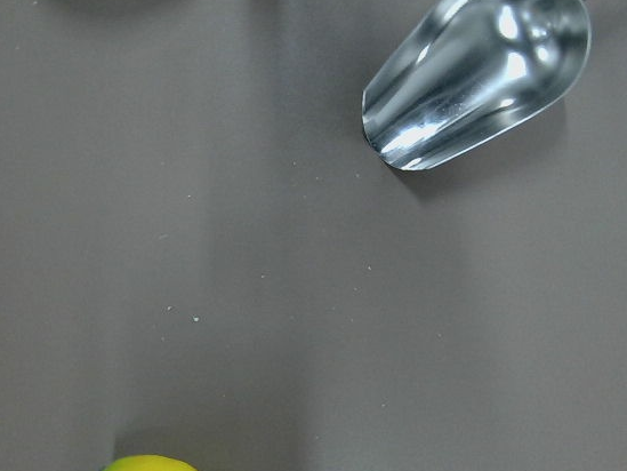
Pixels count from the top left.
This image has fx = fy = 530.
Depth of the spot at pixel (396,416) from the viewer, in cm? 33.1 cm
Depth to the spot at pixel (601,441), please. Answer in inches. 12.8 in
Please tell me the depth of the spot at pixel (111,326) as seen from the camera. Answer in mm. 347 mm
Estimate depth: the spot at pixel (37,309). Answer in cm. 35.0 cm
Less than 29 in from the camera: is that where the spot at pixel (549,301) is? Yes
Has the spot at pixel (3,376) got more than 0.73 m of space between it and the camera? No
